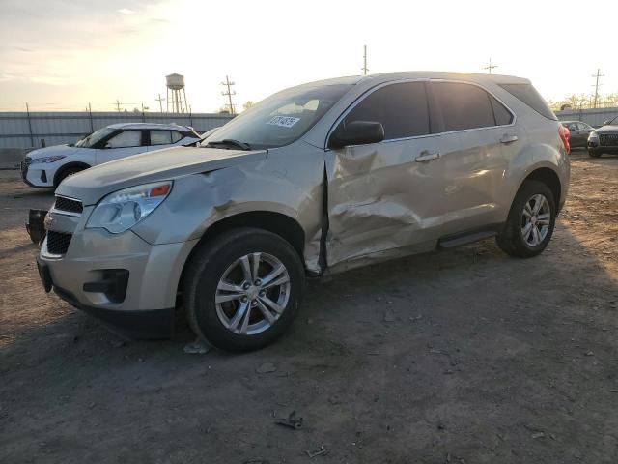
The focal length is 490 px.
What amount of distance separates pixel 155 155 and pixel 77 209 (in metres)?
0.95

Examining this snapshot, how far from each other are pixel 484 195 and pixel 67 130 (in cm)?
2733

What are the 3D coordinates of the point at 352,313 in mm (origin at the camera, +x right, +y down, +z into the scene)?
(347, 645, 3895)

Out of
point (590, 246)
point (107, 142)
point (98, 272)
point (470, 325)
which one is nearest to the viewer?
point (98, 272)

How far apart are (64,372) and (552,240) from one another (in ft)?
17.4

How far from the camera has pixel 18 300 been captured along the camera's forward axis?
4.34 meters

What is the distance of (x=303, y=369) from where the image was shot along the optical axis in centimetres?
304

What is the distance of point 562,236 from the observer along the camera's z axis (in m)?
6.07

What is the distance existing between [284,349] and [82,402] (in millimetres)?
1247

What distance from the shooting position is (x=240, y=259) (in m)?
3.12

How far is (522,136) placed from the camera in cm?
475

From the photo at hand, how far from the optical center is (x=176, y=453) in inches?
90.7

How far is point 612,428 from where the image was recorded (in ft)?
7.84

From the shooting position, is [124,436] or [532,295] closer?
[124,436]

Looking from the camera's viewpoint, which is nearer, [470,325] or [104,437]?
[104,437]

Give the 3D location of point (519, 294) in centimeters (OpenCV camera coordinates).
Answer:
(178, 53, 417)

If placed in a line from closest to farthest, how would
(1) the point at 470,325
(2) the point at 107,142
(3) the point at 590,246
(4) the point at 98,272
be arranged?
(4) the point at 98,272, (1) the point at 470,325, (3) the point at 590,246, (2) the point at 107,142

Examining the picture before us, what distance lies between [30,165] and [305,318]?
9.66m

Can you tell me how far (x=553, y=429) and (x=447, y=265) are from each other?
272 centimetres

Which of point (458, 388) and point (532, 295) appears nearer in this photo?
point (458, 388)

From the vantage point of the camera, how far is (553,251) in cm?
540

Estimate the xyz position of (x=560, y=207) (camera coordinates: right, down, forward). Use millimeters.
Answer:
(2707, -265, 5301)

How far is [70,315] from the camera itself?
3.96 meters
